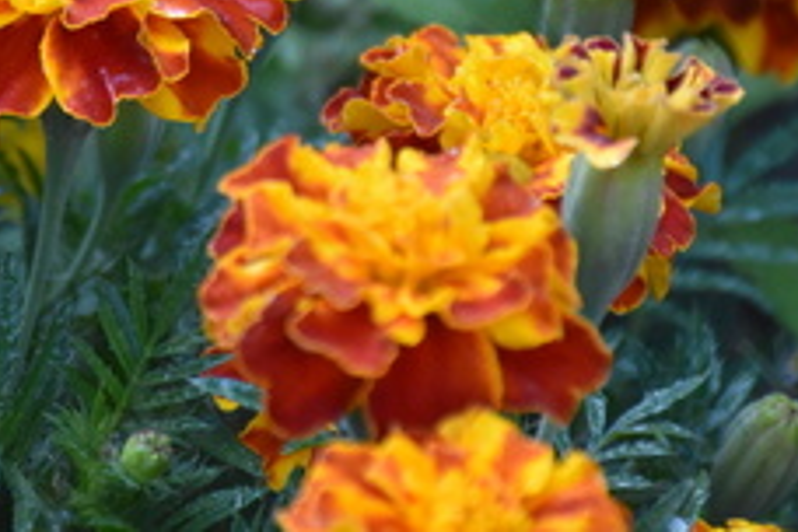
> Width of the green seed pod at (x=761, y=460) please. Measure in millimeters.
10 millimeters
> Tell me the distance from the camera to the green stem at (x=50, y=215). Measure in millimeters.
395 millimeters
